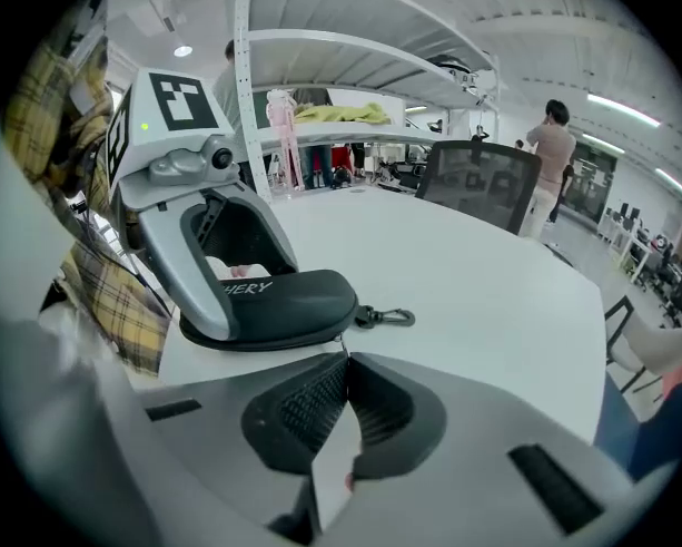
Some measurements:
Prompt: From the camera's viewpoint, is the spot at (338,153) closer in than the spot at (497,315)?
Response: no

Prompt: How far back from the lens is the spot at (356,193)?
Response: approximately 580 mm

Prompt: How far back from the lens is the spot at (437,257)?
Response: approximately 234 mm

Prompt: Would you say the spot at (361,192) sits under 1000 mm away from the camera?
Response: yes

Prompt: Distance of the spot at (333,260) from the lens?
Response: approximately 256 mm

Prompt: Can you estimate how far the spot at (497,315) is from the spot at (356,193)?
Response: approximately 569 mm

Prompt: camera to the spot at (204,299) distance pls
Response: approximately 76 mm

